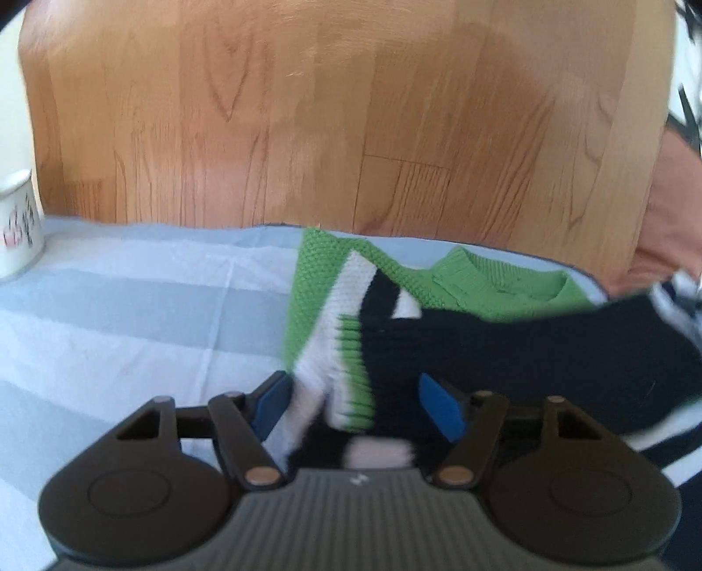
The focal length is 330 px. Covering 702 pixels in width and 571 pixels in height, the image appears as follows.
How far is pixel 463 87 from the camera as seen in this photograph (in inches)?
9.91

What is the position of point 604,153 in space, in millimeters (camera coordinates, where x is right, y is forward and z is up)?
(302, 284, 183)

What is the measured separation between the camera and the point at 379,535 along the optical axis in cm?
4.4

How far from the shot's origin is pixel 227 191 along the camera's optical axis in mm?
306

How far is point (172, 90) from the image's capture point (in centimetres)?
22.6

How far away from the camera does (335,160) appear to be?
0.30m

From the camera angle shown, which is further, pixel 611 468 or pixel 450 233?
pixel 450 233

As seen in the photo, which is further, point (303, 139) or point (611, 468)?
point (303, 139)

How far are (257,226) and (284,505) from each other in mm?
300

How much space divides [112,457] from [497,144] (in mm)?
372

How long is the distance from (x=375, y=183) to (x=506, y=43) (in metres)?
0.21

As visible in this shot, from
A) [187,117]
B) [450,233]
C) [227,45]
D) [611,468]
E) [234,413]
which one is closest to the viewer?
[611,468]

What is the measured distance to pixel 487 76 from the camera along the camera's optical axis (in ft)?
0.80

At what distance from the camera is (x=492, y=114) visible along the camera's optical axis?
0.884 feet

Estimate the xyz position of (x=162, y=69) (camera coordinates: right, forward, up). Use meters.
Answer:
(-0.187, 0.208, 0.221)

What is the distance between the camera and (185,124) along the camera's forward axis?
0.833ft

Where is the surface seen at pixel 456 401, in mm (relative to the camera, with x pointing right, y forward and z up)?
(33, 104, -34)

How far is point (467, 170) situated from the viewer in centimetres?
31.1

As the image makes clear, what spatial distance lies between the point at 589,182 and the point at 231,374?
1.404ft

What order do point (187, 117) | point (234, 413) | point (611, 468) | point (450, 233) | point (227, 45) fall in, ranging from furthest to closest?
point (450, 233) > point (187, 117) > point (227, 45) > point (234, 413) > point (611, 468)

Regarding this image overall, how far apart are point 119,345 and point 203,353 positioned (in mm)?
62

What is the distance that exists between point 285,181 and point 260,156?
0.123 ft
